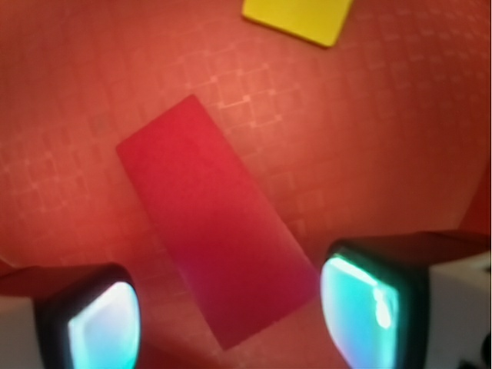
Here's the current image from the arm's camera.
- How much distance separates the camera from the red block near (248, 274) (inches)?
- The red block near (248, 274) sits about 3.0 inches away.
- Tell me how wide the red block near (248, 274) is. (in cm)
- About 3.2 centimetres.
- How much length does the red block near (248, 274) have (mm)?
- It measures roughly 70 millimetres.
